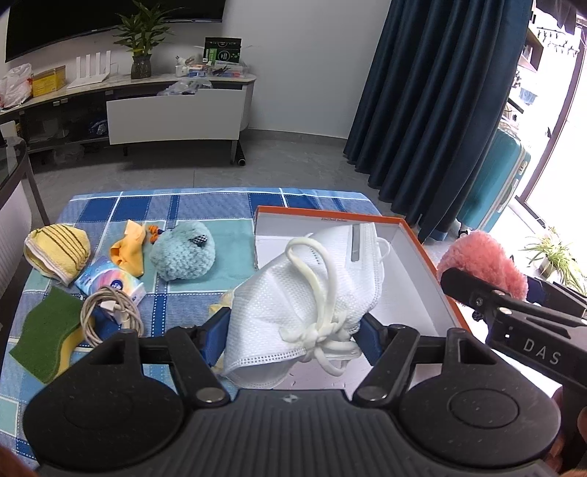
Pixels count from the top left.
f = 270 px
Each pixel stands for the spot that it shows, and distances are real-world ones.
- need distance the spot at (159,179) to the spot at (369,165)
- 42.7in
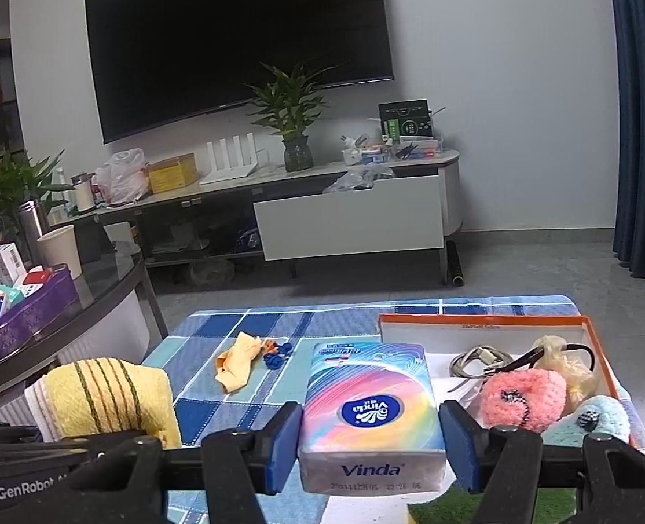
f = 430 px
- need distance the spot at (111,149) to the spot at (124,74)
- 14.7in
